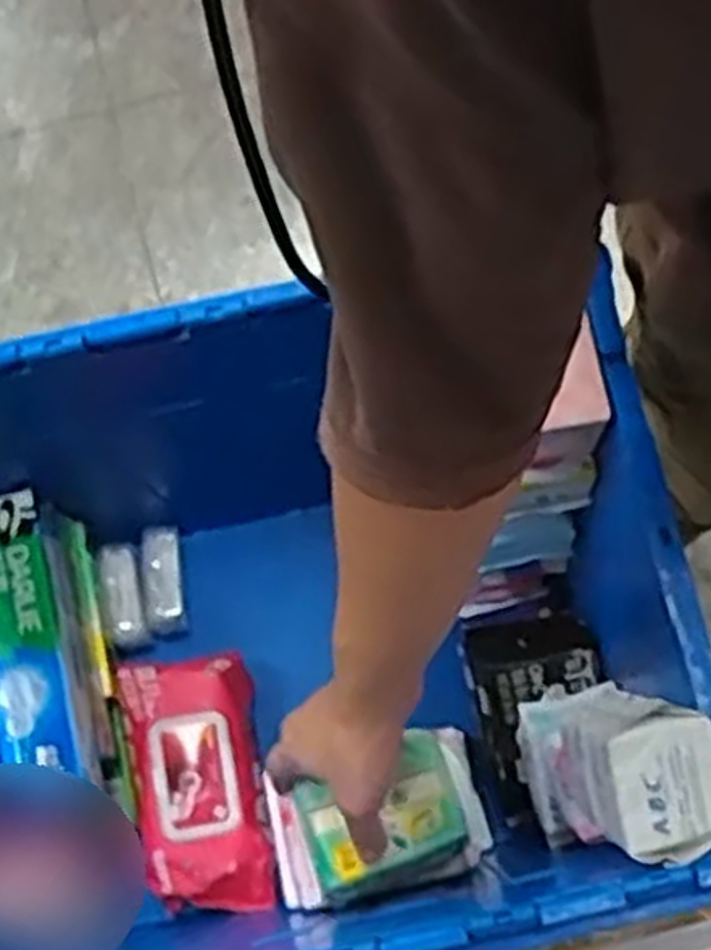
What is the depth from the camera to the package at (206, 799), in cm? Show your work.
Opposite edges: (182, 661), (211, 909)
Physical size across the view: about 20.8 cm
Size in pixels = sqrt((211 - 182)^2 + (909 - 661)^2) = 250 px
Focal length: about 1170 px
Depth = focal length * physical size / size in pixels = 1170 * 20.8 / 250 = 97.3 cm
